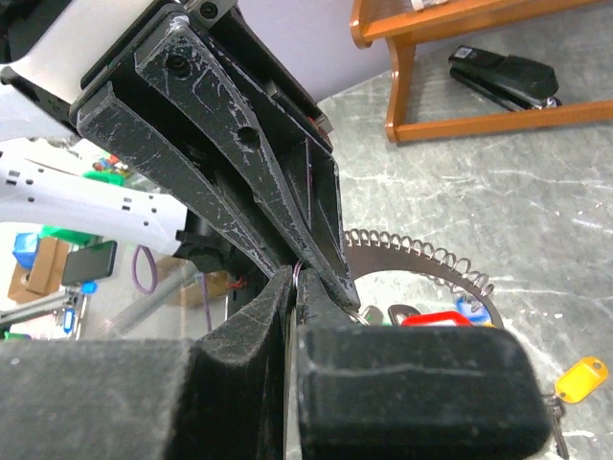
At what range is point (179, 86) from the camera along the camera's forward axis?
12.5 centimetres

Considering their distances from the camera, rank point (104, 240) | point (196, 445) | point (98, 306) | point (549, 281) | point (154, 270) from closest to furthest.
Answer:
point (196, 445) < point (549, 281) < point (154, 270) < point (98, 306) < point (104, 240)

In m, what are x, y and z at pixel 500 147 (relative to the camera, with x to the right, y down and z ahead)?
(0.227, -0.098, 0.456)

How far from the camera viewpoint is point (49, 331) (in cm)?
79.6

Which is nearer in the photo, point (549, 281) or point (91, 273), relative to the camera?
point (549, 281)

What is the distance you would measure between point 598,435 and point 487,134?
332 mm

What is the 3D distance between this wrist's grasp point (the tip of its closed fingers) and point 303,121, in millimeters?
69

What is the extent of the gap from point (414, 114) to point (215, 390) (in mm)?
549

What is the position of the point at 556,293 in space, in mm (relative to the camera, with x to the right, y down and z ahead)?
(242, 66, 372)

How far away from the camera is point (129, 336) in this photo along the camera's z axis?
67.9 centimetres

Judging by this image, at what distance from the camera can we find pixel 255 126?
136 millimetres

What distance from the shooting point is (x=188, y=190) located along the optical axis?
14.8cm

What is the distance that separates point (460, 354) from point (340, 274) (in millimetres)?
124

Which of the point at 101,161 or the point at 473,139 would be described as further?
the point at 101,161

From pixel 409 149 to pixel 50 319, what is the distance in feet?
2.698

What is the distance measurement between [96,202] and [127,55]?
13.07 inches

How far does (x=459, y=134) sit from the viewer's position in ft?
1.555

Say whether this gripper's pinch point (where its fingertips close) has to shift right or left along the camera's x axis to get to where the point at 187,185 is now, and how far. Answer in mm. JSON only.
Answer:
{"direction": "left", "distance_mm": 46}

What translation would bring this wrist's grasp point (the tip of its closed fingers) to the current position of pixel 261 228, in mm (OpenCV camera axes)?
(-18, -16, 4)

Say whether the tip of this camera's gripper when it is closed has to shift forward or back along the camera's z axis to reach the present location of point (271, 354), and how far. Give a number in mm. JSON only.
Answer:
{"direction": "back", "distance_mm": 83}

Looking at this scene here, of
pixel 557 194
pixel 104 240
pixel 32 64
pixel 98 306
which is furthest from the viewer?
pixel 104 240

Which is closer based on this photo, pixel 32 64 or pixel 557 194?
pixel 32 64

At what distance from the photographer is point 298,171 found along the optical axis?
0.171 meters

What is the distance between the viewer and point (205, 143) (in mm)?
156

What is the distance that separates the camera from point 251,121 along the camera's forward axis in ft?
0.442

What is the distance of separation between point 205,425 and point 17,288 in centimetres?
286.7

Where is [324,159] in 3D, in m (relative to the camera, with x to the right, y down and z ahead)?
(0.005, -0.034, 0.189)
